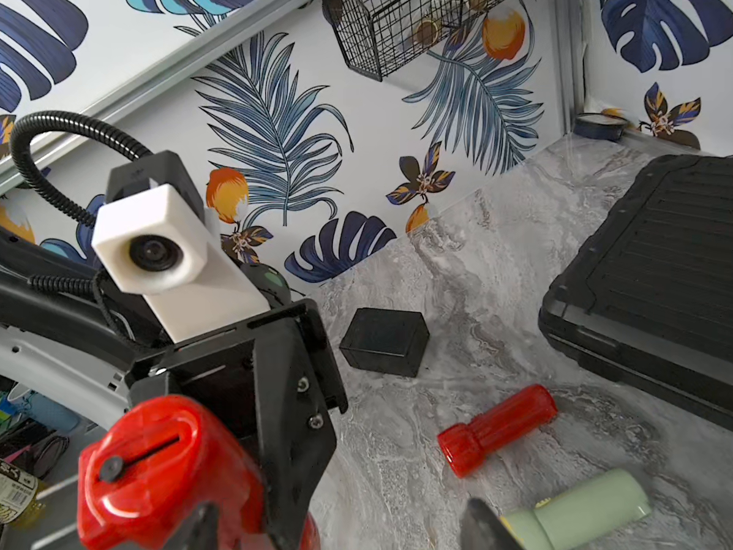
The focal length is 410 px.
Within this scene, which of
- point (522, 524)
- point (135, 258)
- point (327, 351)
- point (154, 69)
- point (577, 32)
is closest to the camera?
point (135, 258)

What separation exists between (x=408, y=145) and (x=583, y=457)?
536mm

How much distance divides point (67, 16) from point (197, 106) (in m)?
0.17

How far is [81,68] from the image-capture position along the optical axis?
523 millimetres

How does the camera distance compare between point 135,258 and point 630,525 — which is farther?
point 630,525

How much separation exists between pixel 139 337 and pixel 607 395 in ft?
1.48

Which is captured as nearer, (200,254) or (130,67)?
(200,254)

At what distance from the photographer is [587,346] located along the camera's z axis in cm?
43.6

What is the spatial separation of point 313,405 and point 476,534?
102 millimetres

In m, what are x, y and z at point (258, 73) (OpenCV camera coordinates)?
(-0.164, -0.279, 0.614)

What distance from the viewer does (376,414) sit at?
0.52m

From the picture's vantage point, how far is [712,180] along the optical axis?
19.29 inches

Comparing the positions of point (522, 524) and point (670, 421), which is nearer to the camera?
point (522, 524)

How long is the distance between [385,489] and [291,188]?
0.48 metres

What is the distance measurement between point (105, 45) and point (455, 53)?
0.52 metres

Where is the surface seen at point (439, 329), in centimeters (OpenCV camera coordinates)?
(10.1, 7.2, 58.7)

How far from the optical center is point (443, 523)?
0.41 meters

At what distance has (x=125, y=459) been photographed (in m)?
0.10

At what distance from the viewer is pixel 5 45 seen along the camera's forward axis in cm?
48.6

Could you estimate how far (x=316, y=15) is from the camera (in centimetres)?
60.6

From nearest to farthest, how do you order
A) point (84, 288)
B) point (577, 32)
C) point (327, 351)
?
point (327, 351), point (84, 288), point (577, 32)

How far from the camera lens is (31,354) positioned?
340 mm

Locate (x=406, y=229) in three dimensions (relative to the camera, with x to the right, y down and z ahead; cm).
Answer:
(7.8, -8.5, 84.7)
